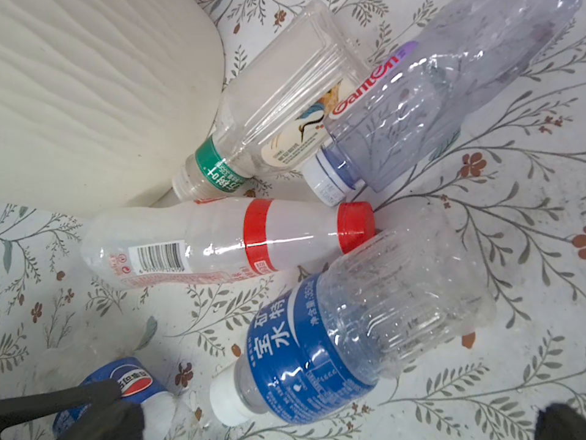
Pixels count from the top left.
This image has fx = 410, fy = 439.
Pick the item nearer the photo's right edge: the red-capped bottle located at 223,244 or the blue-labelled bottle located at 333,339? -> the blue-labelled bottle
Suppose each object is pasted where the other one was. Is the blue-labelled bottle located at 333,339 now to the left or right of the red-capped bottle located at 223,244? -> left
